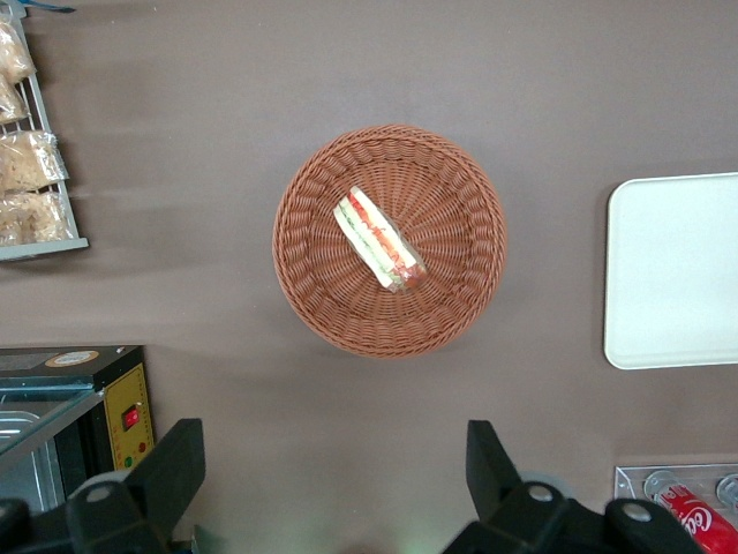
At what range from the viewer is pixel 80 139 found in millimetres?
600

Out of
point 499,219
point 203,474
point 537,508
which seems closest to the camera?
point 537,508

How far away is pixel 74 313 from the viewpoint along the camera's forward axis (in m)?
0.644

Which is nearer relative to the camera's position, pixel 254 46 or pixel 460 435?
pixel 254 46

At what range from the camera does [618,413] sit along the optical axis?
654mm

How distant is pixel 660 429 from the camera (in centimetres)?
65.7

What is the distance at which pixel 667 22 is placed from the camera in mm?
558

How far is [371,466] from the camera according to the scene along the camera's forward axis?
0.678m

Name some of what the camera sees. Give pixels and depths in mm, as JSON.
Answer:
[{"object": "black appliance", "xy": [81, 404], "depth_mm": 509}, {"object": "cream tray", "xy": [675, 271], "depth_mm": 613}, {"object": "sandwich", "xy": [379, 241], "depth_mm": 512}, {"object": "round reddish-brown wicker basket", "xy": [313, 300], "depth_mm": 598}]

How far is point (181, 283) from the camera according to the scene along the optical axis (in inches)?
24.94

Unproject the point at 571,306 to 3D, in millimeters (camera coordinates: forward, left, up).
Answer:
(627, -280, -33)

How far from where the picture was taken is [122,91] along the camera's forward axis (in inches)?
23.13

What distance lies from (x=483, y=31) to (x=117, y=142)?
504 mm

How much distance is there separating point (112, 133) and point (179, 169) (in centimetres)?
10.0

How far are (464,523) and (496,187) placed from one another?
51.1 cm

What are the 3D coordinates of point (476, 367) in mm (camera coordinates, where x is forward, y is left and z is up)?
(646, -151, -122)

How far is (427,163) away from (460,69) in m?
0.128

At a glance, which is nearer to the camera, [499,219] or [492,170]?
[499,219]
